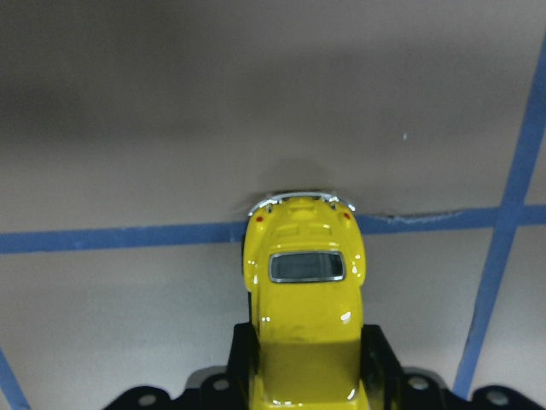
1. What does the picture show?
A glossy yellow toy car sits between the black fingers of a gripper, above a grey surface marked with blue lines.
2. Estimate how far from the lens the small glossy yellow beetle car seen at (x=303, y=291) is. [meters]
~0.136 m
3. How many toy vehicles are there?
Just one.
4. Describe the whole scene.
A yellow toy car with a dark window and silver bumper is between black gripper fingers at the bottom of the view. Behind it is a plain grey surface crossed by blue lines, with soft shadows towards the top.
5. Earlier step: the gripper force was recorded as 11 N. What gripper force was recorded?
11 N
